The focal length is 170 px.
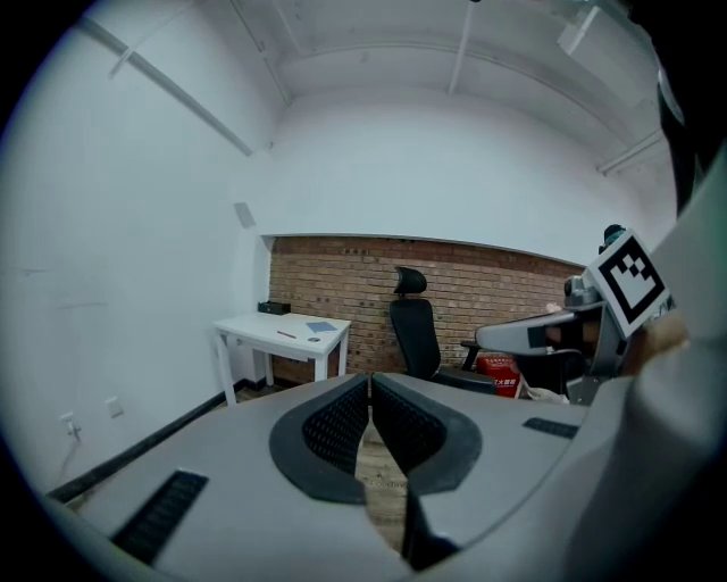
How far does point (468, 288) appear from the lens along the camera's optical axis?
125.8 centimetres

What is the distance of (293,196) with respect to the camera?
1.263m

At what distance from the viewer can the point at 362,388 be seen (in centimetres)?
9.6

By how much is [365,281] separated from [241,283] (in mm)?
1056

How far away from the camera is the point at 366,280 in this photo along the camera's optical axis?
136.3 cm

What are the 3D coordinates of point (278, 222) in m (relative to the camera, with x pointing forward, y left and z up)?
(1.288, 0.729, 0.568)

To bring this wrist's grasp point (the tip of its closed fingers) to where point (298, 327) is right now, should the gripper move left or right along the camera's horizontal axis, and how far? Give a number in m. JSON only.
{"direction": "left", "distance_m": 0.446}

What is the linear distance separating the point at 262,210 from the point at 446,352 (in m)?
1.980

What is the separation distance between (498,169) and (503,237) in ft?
1.964

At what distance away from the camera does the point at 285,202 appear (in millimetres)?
1274

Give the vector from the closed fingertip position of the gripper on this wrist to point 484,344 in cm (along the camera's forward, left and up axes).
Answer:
(4.7, -11.7, -0.5)

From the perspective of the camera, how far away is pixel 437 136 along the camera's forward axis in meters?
1.098

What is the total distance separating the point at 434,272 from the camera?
50.95 inches

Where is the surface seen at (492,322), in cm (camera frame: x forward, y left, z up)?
(123.3, -104.5, -26.6)

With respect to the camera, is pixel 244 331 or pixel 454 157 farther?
pixel 454 157

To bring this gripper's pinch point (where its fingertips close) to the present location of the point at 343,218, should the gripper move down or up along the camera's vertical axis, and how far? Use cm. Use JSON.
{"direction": "up", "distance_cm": 58.7}

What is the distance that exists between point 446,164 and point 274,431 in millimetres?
1627

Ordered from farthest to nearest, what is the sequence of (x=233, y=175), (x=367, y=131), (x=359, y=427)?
(x=367, y=131) > (x=233, y=175) > (x=359, y=427)

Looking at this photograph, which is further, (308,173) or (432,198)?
(308,173)

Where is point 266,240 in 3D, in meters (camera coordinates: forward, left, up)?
(1.393, 0.903, 0.451)

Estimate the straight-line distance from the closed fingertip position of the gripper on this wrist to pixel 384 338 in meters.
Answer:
1.292

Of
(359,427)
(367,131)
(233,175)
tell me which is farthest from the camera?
(367,131)

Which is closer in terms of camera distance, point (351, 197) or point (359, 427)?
point (359, 427)

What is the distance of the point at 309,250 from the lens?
1.420 m

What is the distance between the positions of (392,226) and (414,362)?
0.905 m

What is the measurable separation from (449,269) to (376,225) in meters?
0.662

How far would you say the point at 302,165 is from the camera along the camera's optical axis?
1246mm
